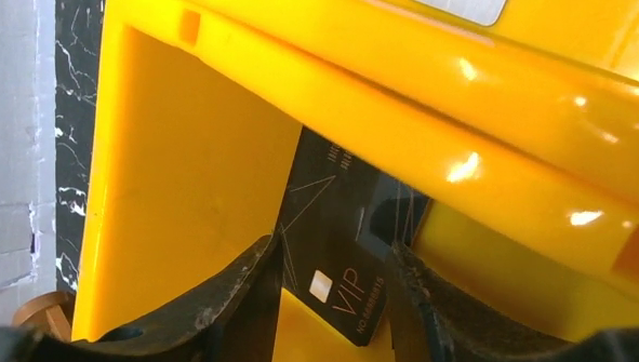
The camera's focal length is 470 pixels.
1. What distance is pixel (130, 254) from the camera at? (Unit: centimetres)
About 14.2 centimetres
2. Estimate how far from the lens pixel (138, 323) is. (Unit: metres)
About 0.084 metres
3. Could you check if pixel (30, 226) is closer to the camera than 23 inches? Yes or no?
Yes
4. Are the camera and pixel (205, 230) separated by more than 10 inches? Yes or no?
No
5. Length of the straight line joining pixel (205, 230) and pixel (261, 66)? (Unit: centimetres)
About 9.1 centimetres
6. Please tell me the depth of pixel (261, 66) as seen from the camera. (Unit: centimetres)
About 8.3 centimetres
